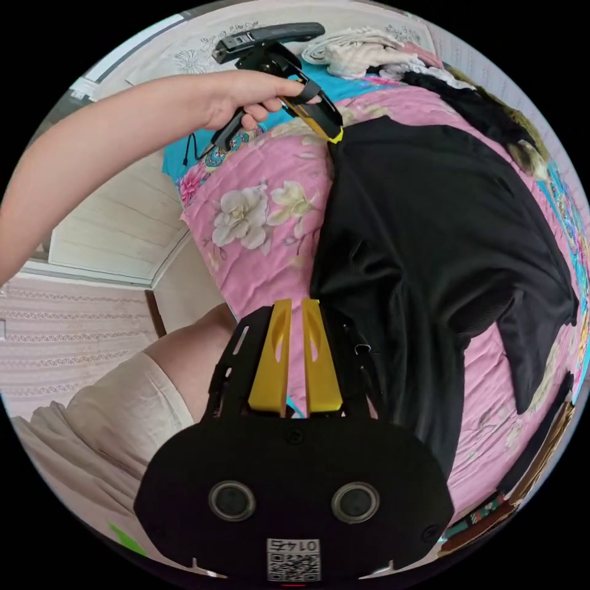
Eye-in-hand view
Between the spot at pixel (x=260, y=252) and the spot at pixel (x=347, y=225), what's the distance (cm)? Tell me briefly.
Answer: I'd say 10.5 cm.
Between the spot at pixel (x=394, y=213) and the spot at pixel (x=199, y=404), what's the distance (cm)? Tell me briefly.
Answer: I'd say 34.1 cm.
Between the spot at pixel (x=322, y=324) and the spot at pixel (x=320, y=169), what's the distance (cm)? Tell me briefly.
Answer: I'd say 20.4 cm.
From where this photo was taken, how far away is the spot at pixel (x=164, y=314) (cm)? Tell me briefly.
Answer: About 94.0 cm.
